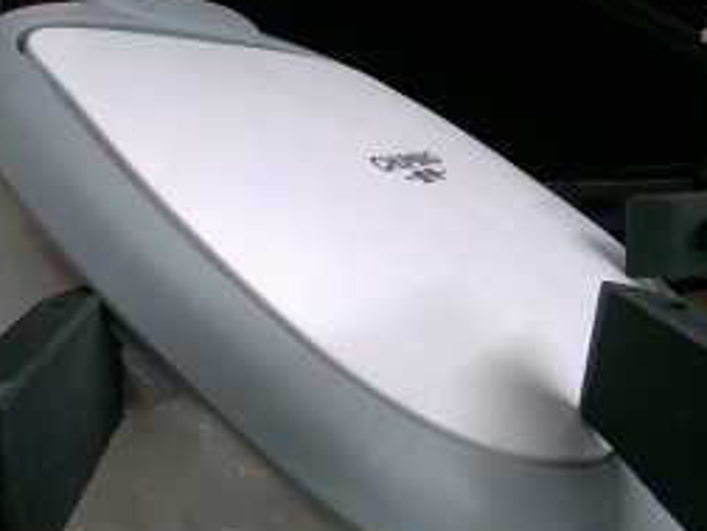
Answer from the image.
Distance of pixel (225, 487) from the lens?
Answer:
Its depth is about 92 millimeters.
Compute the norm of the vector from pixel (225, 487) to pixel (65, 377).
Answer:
Looks like 30 millimeters.
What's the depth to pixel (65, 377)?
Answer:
Somewhere near 77 millimeters.
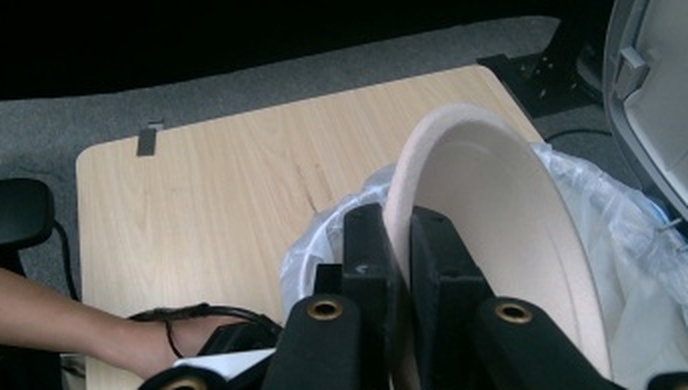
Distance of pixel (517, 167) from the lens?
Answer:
Its depth is about 201 millimeters.
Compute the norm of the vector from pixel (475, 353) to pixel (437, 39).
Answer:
Looks like 1714 millimeters.
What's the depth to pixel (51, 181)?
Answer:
Somewhere near 1310 millimeters.
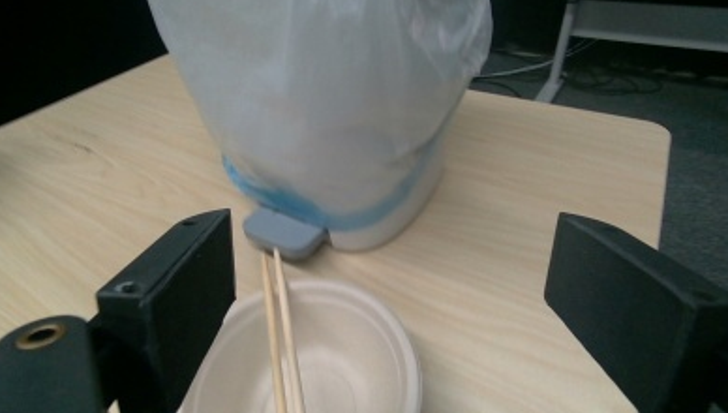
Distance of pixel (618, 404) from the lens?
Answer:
Its depth is about 239 millimeters.
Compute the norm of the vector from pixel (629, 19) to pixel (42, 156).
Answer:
Looks like 2003 millimeters.
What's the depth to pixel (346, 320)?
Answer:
Somewhere near 265 millimeters.
